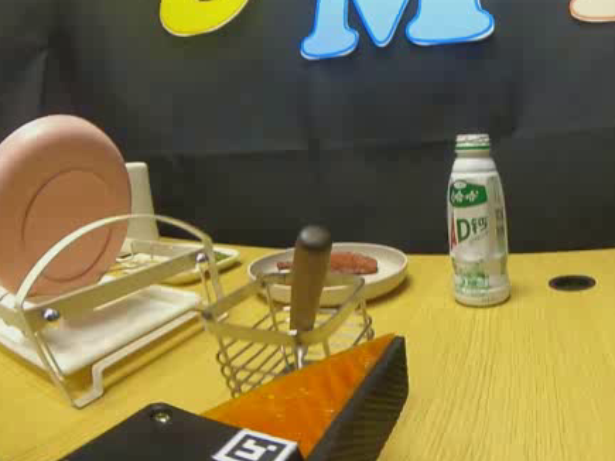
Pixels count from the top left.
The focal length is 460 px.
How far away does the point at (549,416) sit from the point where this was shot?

0.233 metres

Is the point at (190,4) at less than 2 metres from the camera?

yep

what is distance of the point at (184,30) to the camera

0.901 metres

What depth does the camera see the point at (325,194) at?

0.807 metres

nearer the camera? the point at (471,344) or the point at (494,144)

the point at (471,344)

